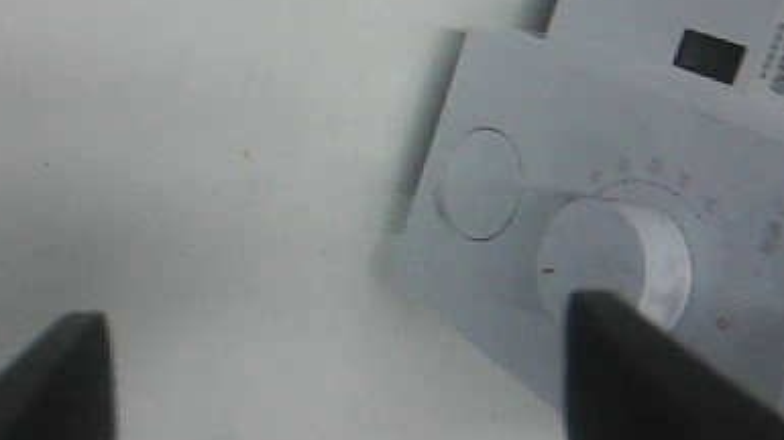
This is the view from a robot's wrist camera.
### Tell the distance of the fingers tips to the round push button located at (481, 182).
0.204 m

